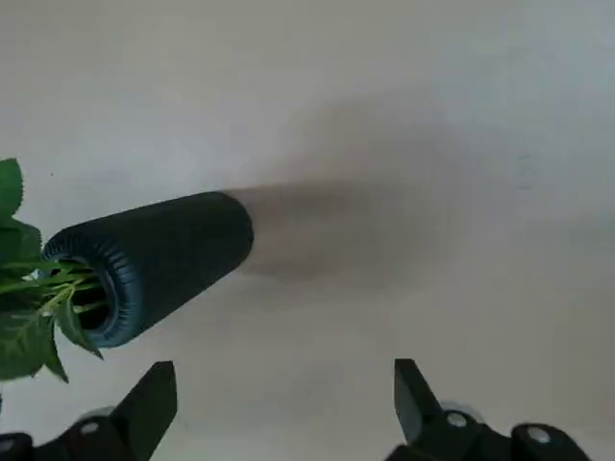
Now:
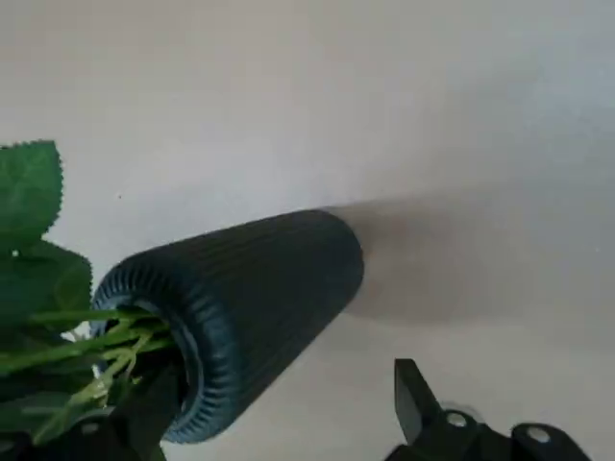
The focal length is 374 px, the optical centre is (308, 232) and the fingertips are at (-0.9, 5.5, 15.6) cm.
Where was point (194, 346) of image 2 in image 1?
[112, 284]
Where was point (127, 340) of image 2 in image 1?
[67, 280]
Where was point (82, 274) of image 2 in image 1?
[34, 239]
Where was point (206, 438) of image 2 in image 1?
[123, 342]
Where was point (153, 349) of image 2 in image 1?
[86, 288]
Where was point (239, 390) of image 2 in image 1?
[143, 311]
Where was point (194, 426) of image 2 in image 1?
[114, 334]
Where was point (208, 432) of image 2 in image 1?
[123, 338]
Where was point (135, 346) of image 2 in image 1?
[72, 283]
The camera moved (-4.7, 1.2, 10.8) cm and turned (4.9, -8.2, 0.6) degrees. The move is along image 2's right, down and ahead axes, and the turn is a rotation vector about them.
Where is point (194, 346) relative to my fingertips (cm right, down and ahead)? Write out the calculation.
Match in image 1: (112, 284)
Lens distortion: small
Corrected for the turn = (112, 284) rotated by (-4.9, 8.2, -0.6) degrees = (174, 315)
Disparity in y = 315 - 346 = -31 px
Pixels from centre = 315 - 232 = 83 px
Depth = (focal length * move down - pixels from centre * move ahead) / disparity = (374 * 1.2 - 83 * 10.8) / (-31) = (448.8 - 896.4) / (-31) = -447.6 / (-31) = 14.4 cm
Right of the camera = (x - centre x) * depth / focal length = (194 - 308) * 14.4 / 374 = -4.4 cm
Down from the camera = (y - centre y) * depth / focal length = (346 - 232) * 14.4 / 374 = 4.4 cm
Offset = (right, down, depth) - fingertips = (-4.4, 4.4, 14.4) - (-0.9, 5.5, 15.6) = (-3.5, -1.1, -1.2) cm
Between the fingers? maybe
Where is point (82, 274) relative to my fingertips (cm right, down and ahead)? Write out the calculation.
Match in image 1: (34, 239)
Lens distortion: small
Corrected for the turn = (34, 239) rotated by (-4.9, 8.2, -0.6) degrees = (108, 272)
Disparity in x = 108 - 82 = 26 px
Pixels from centre = 108 - 308 = -200 px
Depth = (focal length * move right - pixels from centre * move ahead) / disparity = (374 * (-4.7) - (-200) * 10.8) / 26 = (-1757.8 - (-2160)) / 26 = 402.2 / 26 = 15.5 cm
Right of the camera = (x - centre x) * depth / focal length = (82 - 308) * 15.5 / 374 = -9.4 cm
Down from the camera = (y - centre y) * depth / focal length = (274 - 232) * 15.5 / 374 = 1.7 cm
Offset = (right, down, depth) - fingertips = (-9.4, 1.7, 15.5) - (-0.9, 5.5, 15.6) = (-8.5, -3.8, -0.1) cm
Between the fingers? no
